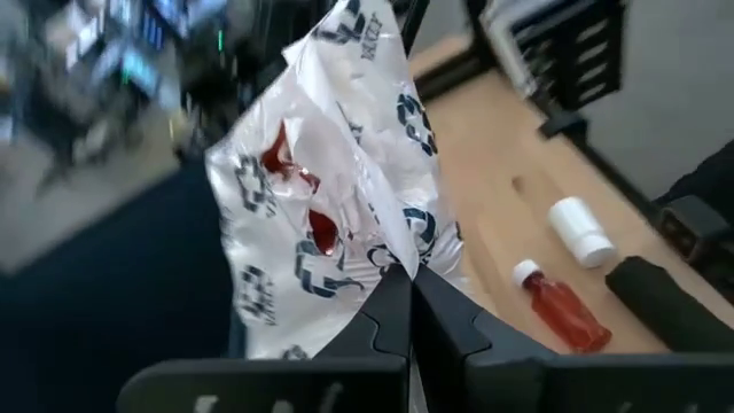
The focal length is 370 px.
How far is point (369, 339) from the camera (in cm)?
6.3
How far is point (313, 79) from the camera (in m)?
0.117
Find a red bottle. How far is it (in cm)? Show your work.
Location: (559, 308)
Endpoints: (544, 321), (573, 293)
Apparent size = sqrt((573 - 544)^2 + (321 - 293)^2) = 40 px
True size ≈ 4.1 cm
Distance from the camera = focal length * true size / apparent size = 370 * 4.1 / 40 = 37.9 cm
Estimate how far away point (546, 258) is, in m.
0.433
